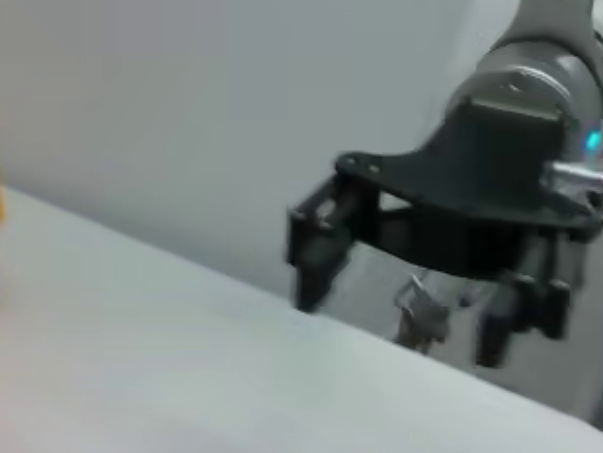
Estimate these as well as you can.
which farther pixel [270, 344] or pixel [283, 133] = pixel [283, 133]
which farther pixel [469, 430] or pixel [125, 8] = pixel [125, 8]
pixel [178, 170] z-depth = 91.3 cm
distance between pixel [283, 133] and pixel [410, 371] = 20.5 cm
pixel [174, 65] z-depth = 89.5 cm
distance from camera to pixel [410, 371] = 82.3 cm
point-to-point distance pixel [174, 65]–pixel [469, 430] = 34.7 cm
